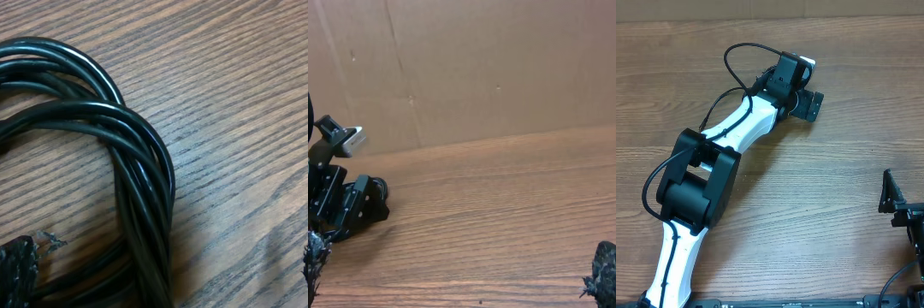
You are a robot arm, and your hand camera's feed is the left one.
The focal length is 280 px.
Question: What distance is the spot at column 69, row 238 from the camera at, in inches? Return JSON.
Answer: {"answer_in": 4.6}

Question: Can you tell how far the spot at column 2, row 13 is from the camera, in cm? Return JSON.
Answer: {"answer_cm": 14.0}

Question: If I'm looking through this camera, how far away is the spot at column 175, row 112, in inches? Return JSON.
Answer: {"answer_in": 5.1}

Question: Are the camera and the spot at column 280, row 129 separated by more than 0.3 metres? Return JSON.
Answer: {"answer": false}

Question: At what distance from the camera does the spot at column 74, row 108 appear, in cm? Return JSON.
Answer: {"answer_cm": 10.4}

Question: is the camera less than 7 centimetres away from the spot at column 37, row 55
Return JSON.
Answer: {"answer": false}

